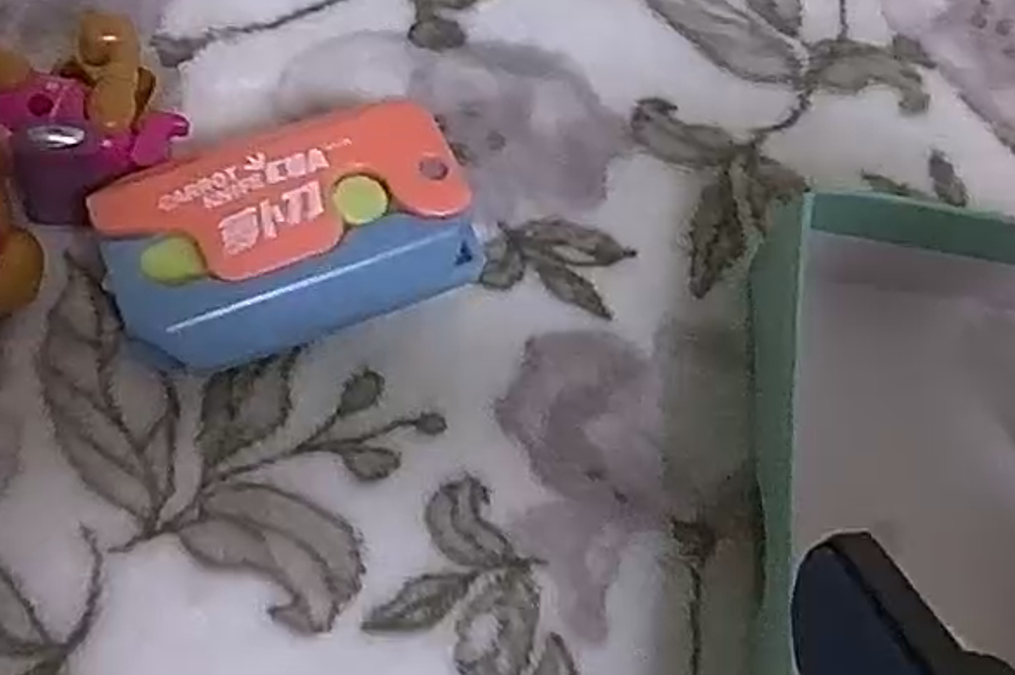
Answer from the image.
Q: Suppose the image is cut down the middle and the two halves trade places. Would the blue-orange toy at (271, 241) then sit in the left-hand half?
[A] yes
[B] no
A: [B]
Q: To slide the blue-orange toy to the nearest side edge of the photo, which way should it move, left or right?
[A] right
[B] left
A: [B]
